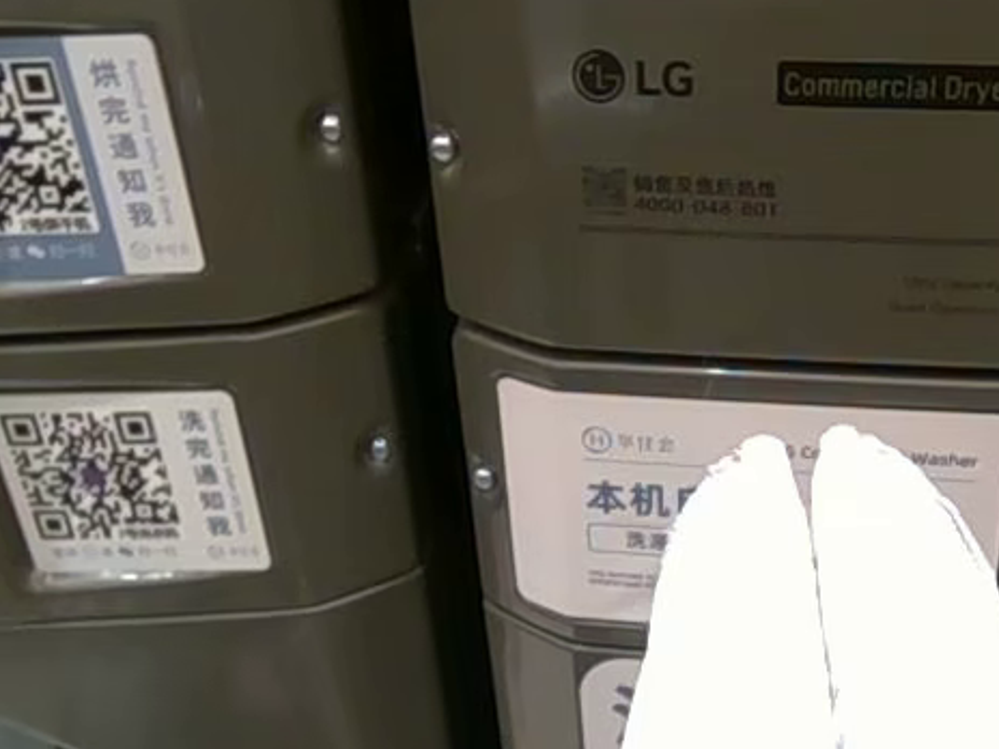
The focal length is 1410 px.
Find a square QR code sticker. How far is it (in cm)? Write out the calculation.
Position in the image: (125, 465)
Opposite edges: (9, 489), (250, 483)
Size in pixels = sqrt((250 - 9)**2 + (489 - 483)**2) = 241 px
Real size ~ 9.6 cm
Distance = focal length * real size / size in pixels = 1410 * 9.6 / 241 = 56.2 cm
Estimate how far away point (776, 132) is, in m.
0.445
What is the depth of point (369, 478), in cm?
58.5
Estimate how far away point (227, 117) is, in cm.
48.1
